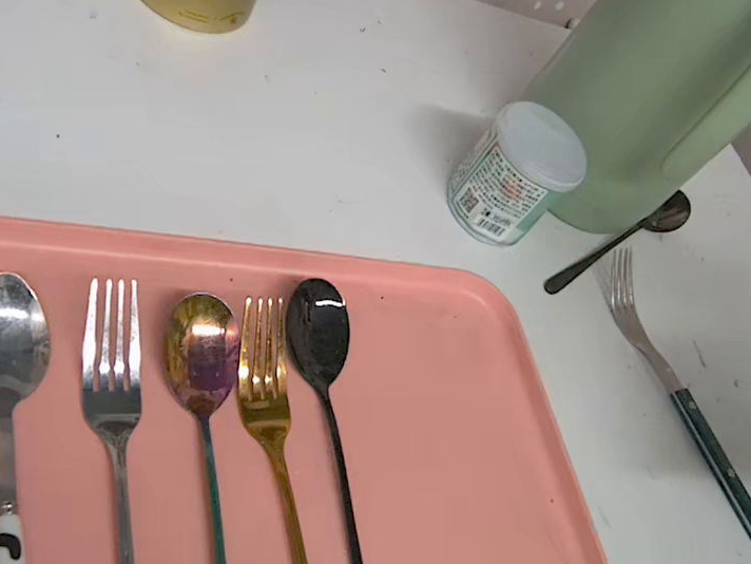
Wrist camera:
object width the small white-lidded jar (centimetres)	6.1
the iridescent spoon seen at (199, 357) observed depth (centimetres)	33.8
